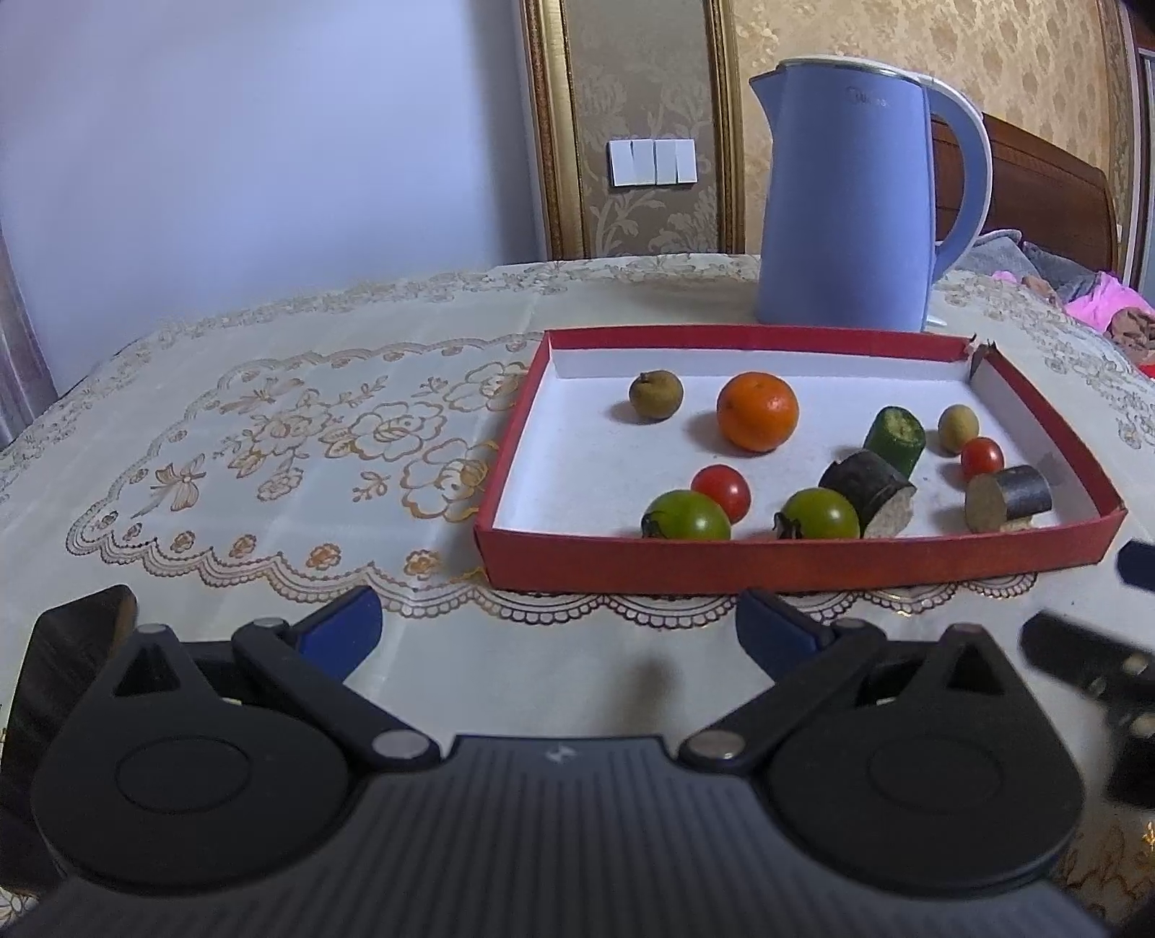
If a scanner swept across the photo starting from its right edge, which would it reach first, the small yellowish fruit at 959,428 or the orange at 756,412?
the small yellowish fruit
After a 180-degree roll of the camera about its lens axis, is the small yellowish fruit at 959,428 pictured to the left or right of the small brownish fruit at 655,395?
left
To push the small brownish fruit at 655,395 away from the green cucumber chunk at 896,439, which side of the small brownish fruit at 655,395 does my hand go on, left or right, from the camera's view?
right
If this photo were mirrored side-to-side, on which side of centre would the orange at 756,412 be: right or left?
left
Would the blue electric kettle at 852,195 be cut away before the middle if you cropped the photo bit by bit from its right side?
yes
